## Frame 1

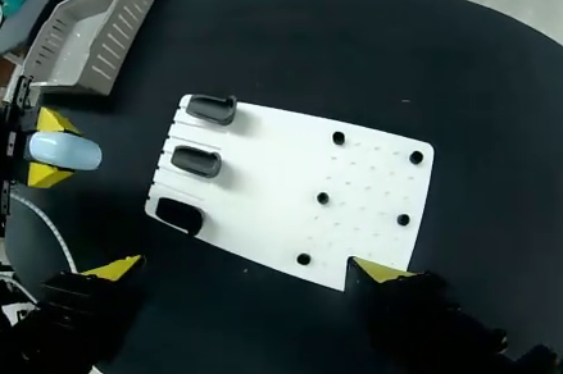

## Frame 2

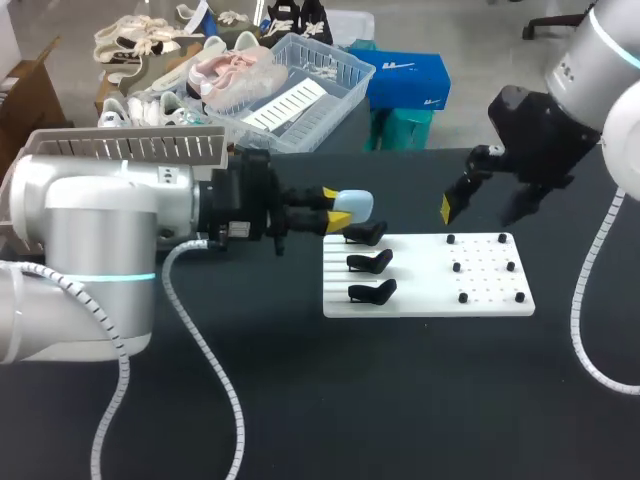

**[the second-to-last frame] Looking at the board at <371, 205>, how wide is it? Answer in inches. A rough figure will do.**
6 in

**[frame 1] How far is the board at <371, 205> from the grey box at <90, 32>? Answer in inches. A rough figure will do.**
26 in

